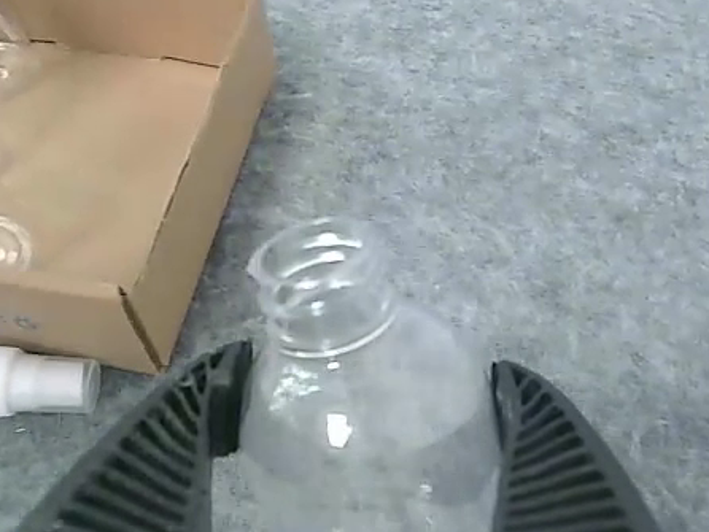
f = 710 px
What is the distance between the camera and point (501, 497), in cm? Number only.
9.8
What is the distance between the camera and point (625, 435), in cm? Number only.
24.0
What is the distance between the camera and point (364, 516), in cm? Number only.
12.1
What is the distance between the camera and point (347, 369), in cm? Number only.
11.7
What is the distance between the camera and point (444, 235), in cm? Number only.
28.5
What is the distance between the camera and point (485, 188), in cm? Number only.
29.8
